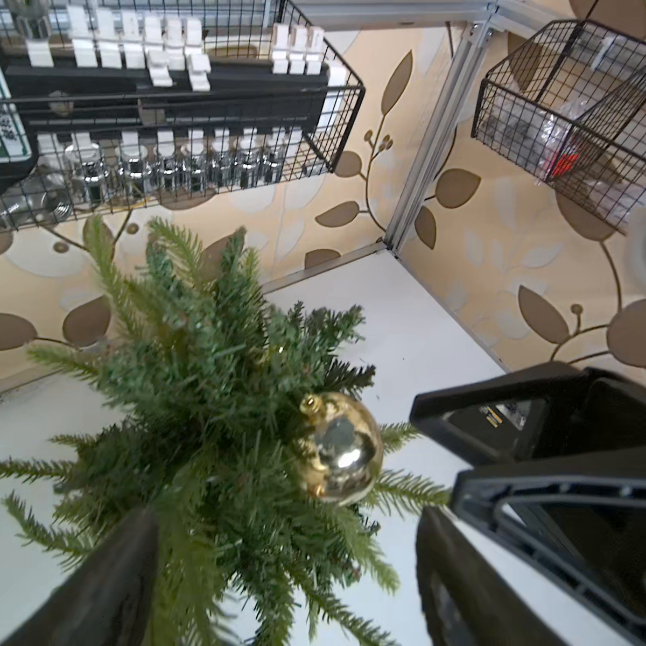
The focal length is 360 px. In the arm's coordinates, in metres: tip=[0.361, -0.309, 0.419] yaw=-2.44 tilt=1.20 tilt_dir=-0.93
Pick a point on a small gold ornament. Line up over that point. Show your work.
Small gold ornament: pixel (341, 447)
Going straight down, the gripper lands at: (233, 632)
Error right in the picture: about 0.039 m
Error up in the picture: about 0.054 m
Picture right, in the arm's axes = (cos(yaw), sin(yaw)) = (cos(-2.44), sin(-2.44)) = (-0.764, -0.645)
Picture up, in the arm's axes = (-sin(yaw), cos(yaw)) = (0.645, -0.764)
Move = error right * picture right + error up * picture up = 0.039 * (-0.764, -0.645) + 0.054 * (0.645, -0.764) = (0.005, -0.066) m
New position = tip + move = (0.361, -0.309) + (0.005, -0.066) = (0.366, -0.375) m
Distance to move = sqrt(0.005^2 + (-0.066)^2) = 0.066 m
Lined up to begin with (within 0.02 m)? 0.066 >= 0.02, so no
